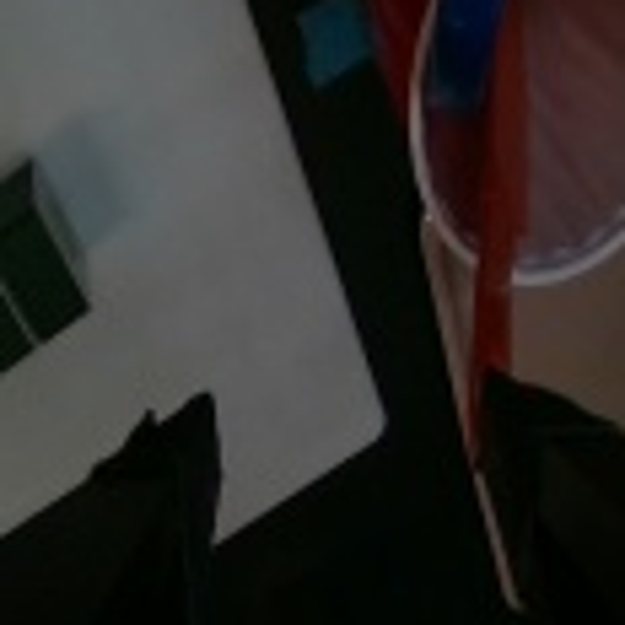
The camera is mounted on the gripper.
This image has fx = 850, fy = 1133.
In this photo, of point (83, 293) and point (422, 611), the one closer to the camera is point (83, 293).
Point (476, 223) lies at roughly eleven inches from the camera.
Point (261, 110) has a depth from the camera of thirteen inches.
